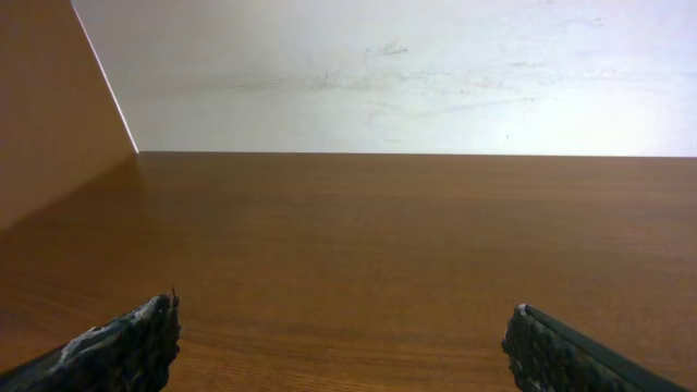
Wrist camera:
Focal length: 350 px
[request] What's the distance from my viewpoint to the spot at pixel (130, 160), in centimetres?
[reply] 68.3 cm
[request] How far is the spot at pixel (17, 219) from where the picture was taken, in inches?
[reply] 20.0 in
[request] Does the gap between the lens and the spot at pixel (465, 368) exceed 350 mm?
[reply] no
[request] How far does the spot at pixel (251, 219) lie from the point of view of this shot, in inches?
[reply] 18.6 in
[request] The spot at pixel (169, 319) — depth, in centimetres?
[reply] 9.1 cm
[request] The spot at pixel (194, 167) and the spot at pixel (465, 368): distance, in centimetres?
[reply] 54.8 cm
